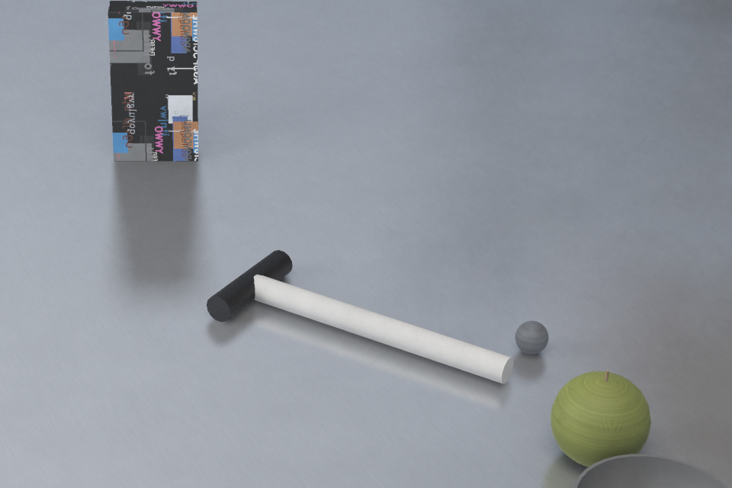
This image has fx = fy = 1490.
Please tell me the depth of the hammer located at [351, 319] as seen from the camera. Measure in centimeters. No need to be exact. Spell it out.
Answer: one hundred thirty-nine centimetres
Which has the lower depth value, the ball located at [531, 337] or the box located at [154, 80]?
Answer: the ball
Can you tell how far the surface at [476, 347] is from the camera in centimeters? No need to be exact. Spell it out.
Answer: one hundred thirty-four centimetres
